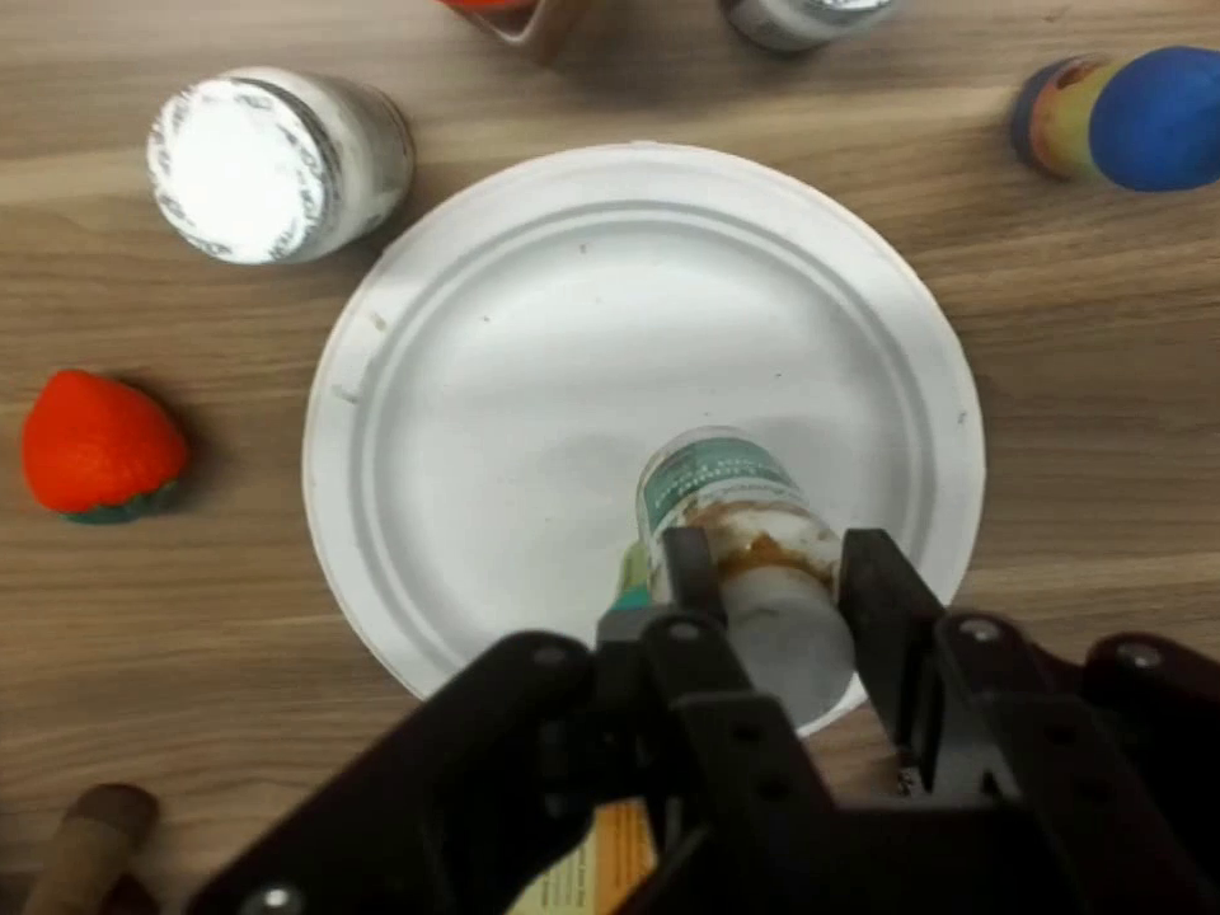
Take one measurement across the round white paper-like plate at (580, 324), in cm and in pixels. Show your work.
Physical span ~ 20.8 cm
Edge pixels: (301, 460), (957, 338)
Span in the image = sqrt((957 - 301)**2 + (460 - 338)**2) = 667 px
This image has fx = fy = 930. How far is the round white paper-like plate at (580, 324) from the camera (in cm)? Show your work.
Depth = focal length * physical span / span in the image = 930 * 20.8 / 667 = 29.0 cm
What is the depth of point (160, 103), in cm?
28.1
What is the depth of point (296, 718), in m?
0.360
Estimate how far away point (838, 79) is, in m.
0.276
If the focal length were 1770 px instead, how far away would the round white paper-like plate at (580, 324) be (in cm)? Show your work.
Depth = focal length * physical span / span in the image = 1770 * 20.8 / 667 = 55.2 cm
